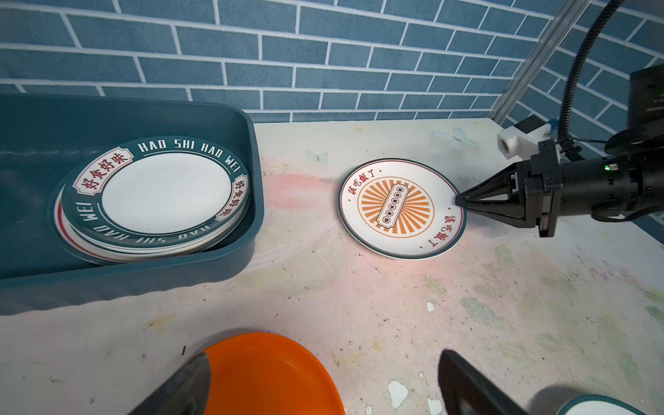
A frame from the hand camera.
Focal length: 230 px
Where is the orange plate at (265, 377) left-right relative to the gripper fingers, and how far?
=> left 4.7 cm
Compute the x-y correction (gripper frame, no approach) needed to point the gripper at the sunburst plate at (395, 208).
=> right 11.2 cm / down 4.5 cm
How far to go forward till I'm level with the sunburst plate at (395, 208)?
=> 25.8 cm
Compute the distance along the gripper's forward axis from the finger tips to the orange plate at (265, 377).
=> 6.3 cm
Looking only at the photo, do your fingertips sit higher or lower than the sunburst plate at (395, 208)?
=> lower
